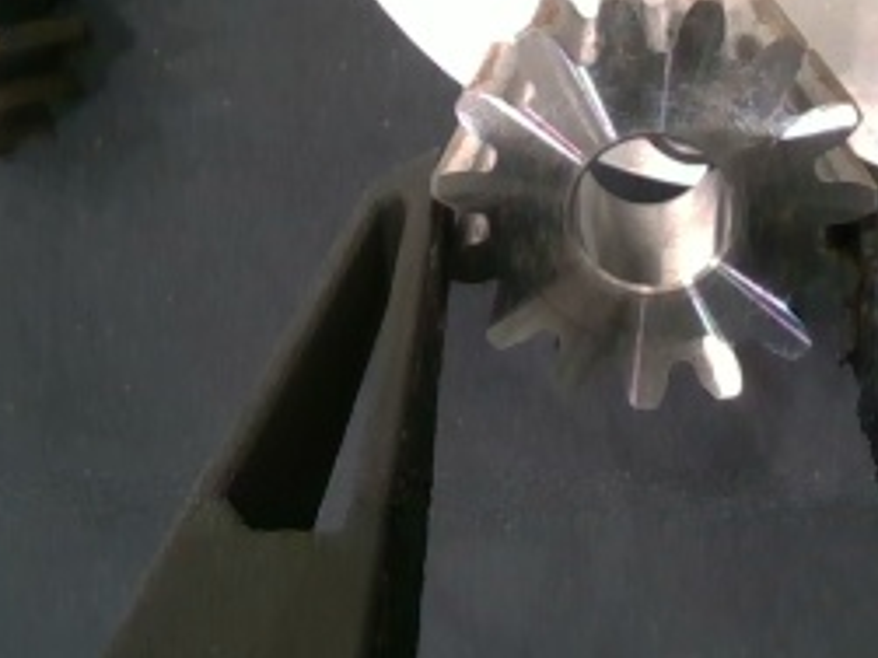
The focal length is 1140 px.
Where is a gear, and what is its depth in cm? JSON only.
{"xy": [697, 85], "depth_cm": 10.9}
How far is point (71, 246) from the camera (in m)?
0.18
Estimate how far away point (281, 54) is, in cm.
16.9
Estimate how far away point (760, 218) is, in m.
0.11
